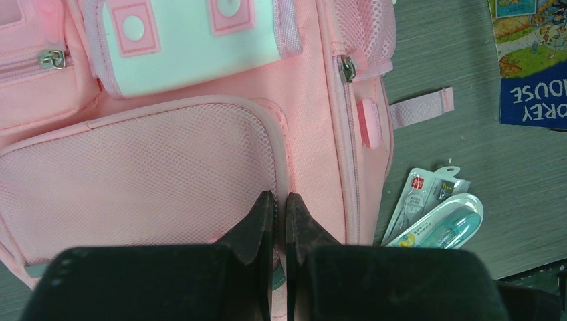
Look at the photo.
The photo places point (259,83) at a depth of 157 mm.
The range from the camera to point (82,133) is 161 mm.
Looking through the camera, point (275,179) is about 145 mm away.
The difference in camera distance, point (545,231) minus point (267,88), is 223 mm.
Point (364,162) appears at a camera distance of 170 mm.
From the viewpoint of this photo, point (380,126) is 175 mm away.
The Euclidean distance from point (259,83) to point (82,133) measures 103 mm.
